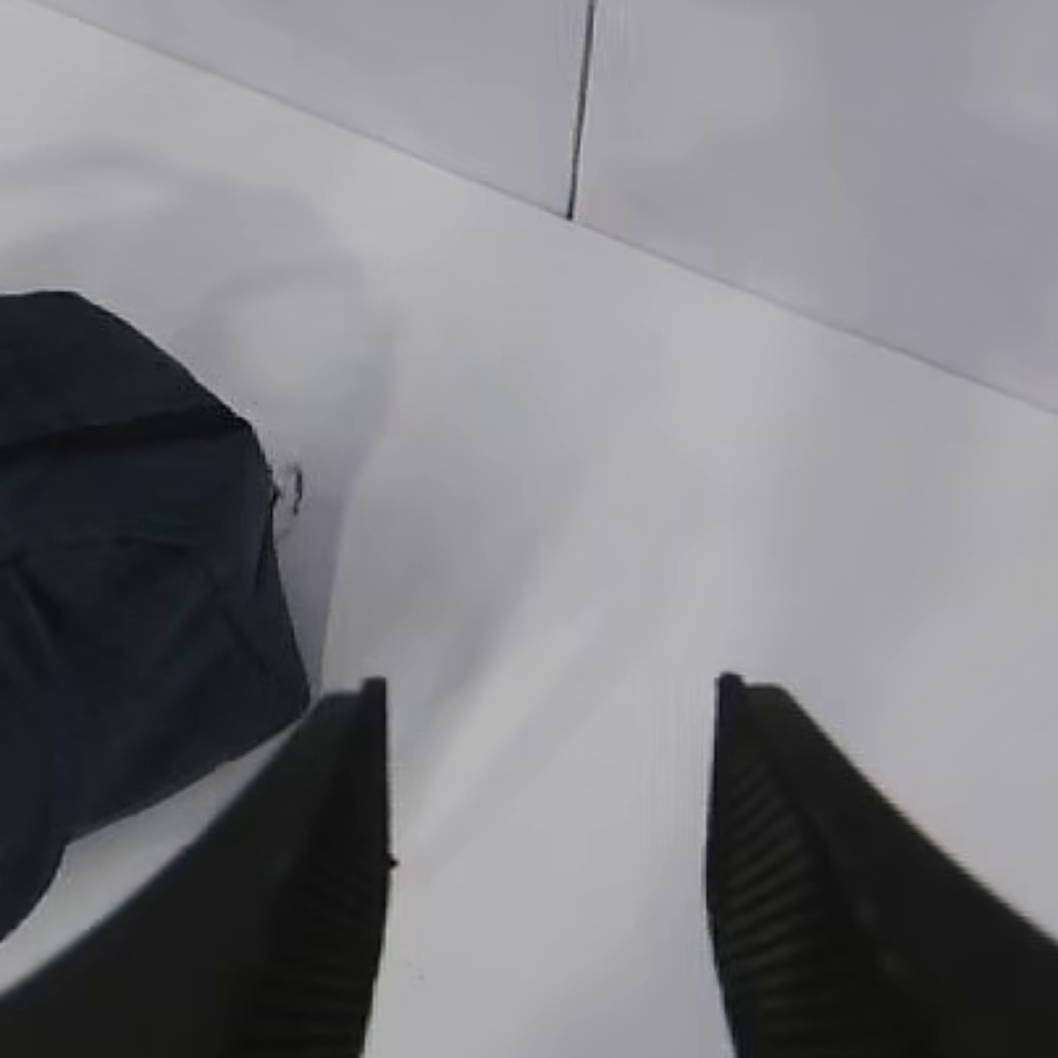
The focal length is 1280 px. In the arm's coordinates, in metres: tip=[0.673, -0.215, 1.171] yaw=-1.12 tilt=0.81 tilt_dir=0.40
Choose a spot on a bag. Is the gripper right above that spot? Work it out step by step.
Bag: pixel (1, 618)
Where the gripper would land: (470, 955)
Offset right in the image: about -0.127 m
Offset up in the image: about 0.078 m
Image right, in the arm's axes = (cos(yaw), sin(yaw)) = (cos(-1.12), sin(-1.12)) = (0.436, -0.900)
Image up, in the arm's axes = (-sin(yaw), cos(yaw)) = (0.900, 0.436)
Move = offset right * image right + offset up * image up = -0.127 * (0.436, -0.900) + 0.078 * (0.900, 0.436) = (0.015, 0.148) m
Target = tip + move = (0.673, -0.215) + (0.015, 0.148) = (0.688, -0.067) m
Length of the move = sqrt(0.015^2 + 0.148^2) = 0.149 m
Lined up (within 0.02 m)? 0.149 >= 0.02, so no
